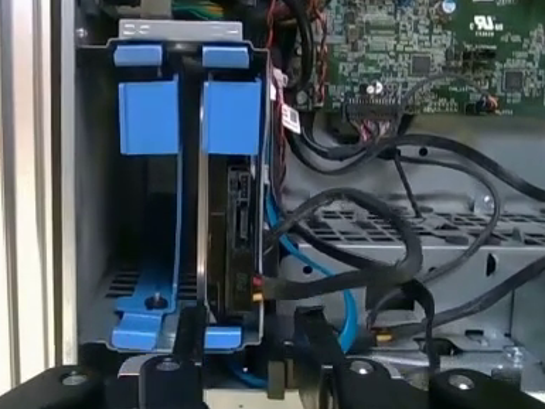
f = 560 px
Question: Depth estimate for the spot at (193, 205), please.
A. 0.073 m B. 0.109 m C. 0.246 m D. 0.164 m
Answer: C.

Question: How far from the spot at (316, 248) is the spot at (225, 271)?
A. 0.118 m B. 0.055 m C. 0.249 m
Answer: B.

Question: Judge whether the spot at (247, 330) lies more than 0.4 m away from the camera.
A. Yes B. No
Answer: B.

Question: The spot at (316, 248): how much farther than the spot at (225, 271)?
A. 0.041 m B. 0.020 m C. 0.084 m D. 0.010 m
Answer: A.

